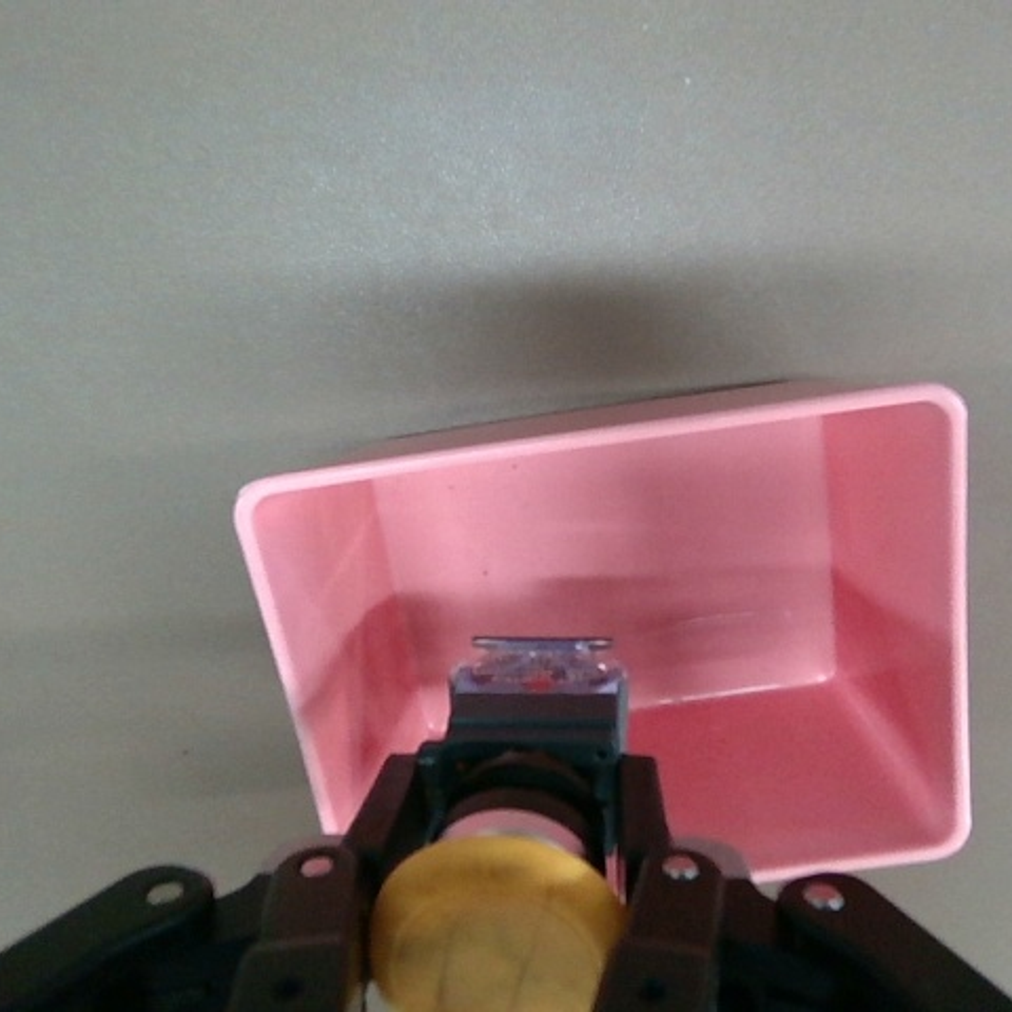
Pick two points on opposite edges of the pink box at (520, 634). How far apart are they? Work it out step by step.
True size ≈ 14.6 cm
Edges: (270, 637), (963, 630)
Size in the image = sqrt((963 - 270)^2 + (637 - 630)^2) = 693 px
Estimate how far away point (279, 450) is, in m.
0.231
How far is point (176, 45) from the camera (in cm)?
20.4
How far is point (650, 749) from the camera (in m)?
0.238
